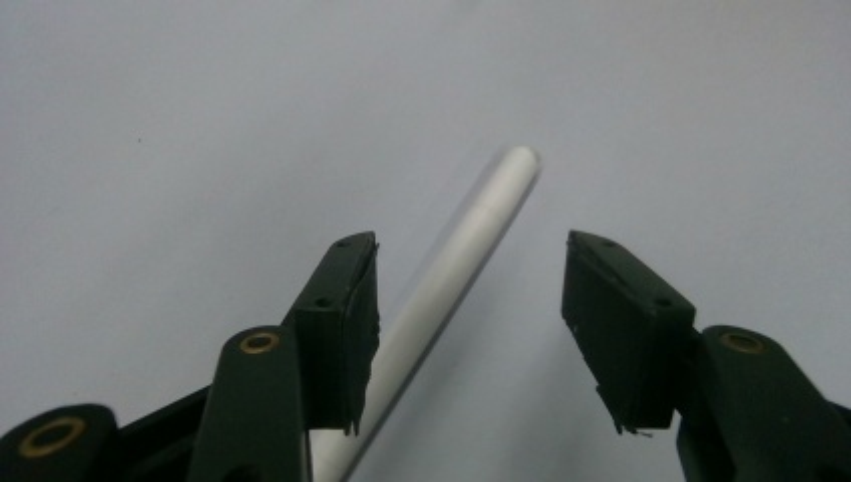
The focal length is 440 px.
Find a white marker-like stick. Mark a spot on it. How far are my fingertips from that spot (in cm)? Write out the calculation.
Where the fingertips would meet: pixel (463, 270), depth ~ 11.4 cm
White marker-like stick: pixel (474, 237), depth ~ 15.7 cm
Forward = object depth - fingertip depth = 15.7 - 11.4 = 4.3 cm
Right of the fingertips ~ 0.8 cm
Down from the fingertips ~ -0.9 cm
Straight-line distance = sqrt(forward**2 + right**2 + down**2) = sqrt(4.3**2 + 0.8**2 + (-0.9)**2) = 4.5 cm
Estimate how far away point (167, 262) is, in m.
0.165
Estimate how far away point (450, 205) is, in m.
0.162
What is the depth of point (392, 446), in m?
0.136
